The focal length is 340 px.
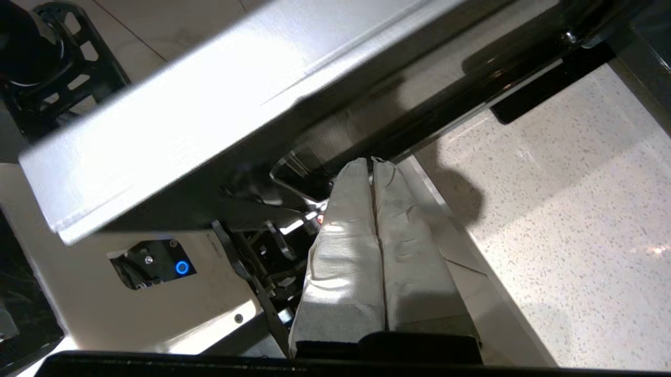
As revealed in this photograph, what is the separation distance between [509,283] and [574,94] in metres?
0.21

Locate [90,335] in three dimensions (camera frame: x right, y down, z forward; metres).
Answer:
(-0.133, 0.079, 0.180)

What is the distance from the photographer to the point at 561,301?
1.111 feet

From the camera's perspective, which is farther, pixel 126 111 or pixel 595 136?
pixel 595 136

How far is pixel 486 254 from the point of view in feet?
1.16

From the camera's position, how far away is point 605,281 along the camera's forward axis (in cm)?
33.5

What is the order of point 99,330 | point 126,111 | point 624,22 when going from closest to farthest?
point 126,111, point 99,330, point 624,22

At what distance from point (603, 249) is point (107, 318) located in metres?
0.43

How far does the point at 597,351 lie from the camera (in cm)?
33.1

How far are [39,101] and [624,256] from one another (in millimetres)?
653

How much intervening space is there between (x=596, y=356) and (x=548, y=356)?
0.142ft

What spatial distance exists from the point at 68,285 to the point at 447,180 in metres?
0.33

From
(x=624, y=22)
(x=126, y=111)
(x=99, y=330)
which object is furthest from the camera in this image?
(x=624, y=22)

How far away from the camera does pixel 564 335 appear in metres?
0.34

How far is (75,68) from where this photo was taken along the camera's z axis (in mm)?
375

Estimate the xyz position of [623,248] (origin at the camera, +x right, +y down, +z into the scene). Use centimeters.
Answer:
(28.9, 5.9, 33.6)

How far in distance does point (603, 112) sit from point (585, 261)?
15.6 centimetres

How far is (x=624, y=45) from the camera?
0.988 ft

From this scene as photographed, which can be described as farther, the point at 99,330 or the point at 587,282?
the point at 587,282

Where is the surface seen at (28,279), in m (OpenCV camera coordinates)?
(-0.154, 0.045, 0.167)

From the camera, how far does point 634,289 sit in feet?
1.09

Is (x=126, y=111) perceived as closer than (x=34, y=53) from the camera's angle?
Yes

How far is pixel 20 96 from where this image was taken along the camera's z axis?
0.37m
